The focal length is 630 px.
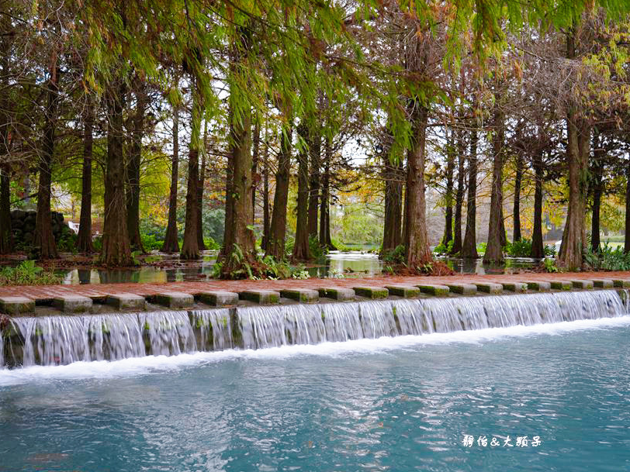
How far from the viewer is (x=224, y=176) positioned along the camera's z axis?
107 feet

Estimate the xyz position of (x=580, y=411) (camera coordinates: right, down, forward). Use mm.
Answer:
(2902, 1926, 6963)

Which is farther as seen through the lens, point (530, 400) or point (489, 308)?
point (489, 308)

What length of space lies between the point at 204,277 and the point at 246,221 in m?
2.53

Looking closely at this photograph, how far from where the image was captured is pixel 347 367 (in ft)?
28.6

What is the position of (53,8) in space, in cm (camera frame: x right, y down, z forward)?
(-294, -255, 705)

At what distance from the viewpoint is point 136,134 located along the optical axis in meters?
21.0

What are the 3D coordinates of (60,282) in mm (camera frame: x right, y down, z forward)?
(-5538, 1014, 13600)

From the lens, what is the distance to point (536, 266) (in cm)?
2276

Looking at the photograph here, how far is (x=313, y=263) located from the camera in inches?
1006

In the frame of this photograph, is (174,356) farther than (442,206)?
No

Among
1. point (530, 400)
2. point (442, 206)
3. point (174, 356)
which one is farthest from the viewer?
point (442, 206)

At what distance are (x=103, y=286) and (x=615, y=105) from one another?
14568 mm

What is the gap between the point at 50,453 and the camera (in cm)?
526

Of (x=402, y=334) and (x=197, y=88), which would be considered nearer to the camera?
(x=197, y=88)

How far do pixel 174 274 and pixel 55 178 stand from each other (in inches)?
640

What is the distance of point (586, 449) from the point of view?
5.78m

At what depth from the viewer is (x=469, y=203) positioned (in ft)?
100

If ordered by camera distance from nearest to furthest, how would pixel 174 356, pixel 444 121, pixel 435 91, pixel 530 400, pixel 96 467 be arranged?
pixel 435 91, pixel 96 467, pixel 530 400, pixel 174 356, pixel 444 121

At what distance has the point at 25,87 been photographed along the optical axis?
20.3 meters

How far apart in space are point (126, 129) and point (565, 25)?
62.9ft

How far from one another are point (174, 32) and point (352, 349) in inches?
268

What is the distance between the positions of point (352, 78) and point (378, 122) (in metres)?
0.90
